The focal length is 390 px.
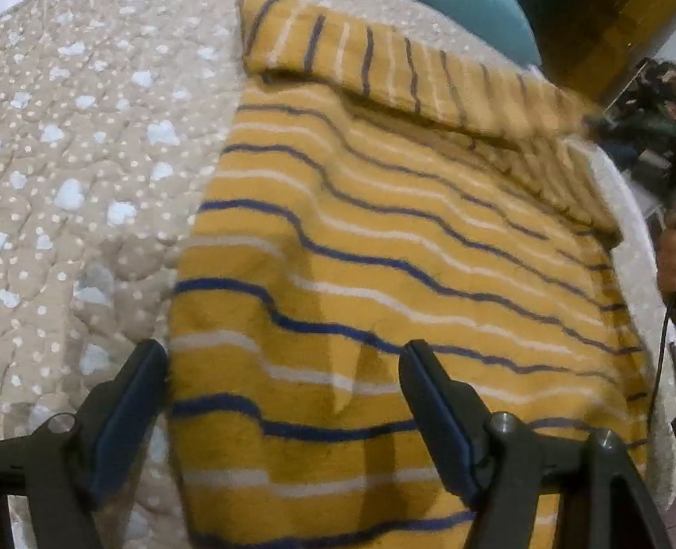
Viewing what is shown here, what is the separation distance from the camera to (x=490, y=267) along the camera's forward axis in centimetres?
23.2

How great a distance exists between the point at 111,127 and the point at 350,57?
0.600 feet

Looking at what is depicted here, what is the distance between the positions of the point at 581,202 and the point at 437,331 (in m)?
0.293

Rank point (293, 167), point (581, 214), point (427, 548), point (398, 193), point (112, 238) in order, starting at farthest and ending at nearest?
point (581, 214), point (398, 193), point (293, 167), point (112, 238), point (427, 548)

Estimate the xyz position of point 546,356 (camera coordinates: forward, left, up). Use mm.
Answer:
(215, -134, -53)

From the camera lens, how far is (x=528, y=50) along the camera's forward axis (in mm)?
680

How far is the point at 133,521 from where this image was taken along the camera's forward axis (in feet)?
0.304

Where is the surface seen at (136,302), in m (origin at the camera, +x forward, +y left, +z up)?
(0.132, 0.076, -0.012)

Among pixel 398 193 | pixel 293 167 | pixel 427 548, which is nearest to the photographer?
pixel 427 548

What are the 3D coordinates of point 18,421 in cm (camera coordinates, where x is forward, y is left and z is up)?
(8.6, 10.1, -5.2)

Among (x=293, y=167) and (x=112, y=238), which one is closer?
(x=112, y=238)

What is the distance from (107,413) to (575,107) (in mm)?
438

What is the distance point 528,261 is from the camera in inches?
10.20

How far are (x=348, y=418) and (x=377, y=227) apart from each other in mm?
102

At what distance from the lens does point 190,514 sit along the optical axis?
9.6 cm

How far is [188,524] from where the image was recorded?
3.97 inches

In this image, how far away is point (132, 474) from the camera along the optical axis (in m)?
0.100

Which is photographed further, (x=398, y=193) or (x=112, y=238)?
(x=398, y=193)

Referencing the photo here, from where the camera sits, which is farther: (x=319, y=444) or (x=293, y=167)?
(x=293, y=167)

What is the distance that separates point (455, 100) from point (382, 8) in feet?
0.836

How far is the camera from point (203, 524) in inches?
3.59

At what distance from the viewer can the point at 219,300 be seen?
0.127 m

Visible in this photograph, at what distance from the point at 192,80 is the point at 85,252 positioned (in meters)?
0.134
